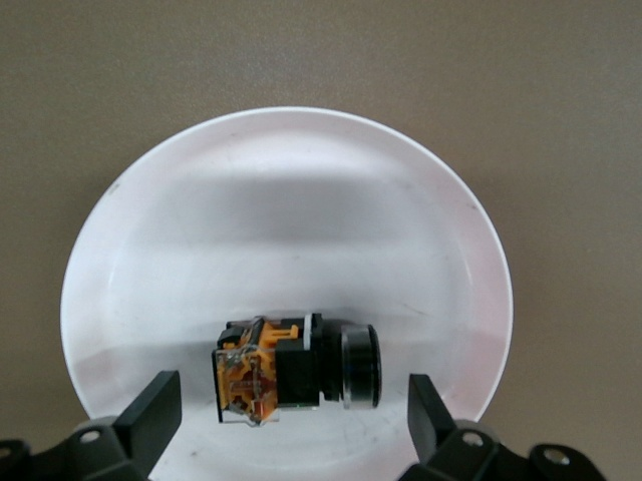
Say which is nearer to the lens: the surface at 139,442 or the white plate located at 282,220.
surface at 139,442
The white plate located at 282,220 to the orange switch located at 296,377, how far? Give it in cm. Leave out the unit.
6.4
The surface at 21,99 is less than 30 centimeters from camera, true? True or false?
True
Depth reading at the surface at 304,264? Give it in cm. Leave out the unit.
17.2
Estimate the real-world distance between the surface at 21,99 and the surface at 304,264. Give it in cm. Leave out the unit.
12.9
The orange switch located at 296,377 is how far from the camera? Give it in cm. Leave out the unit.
15.4
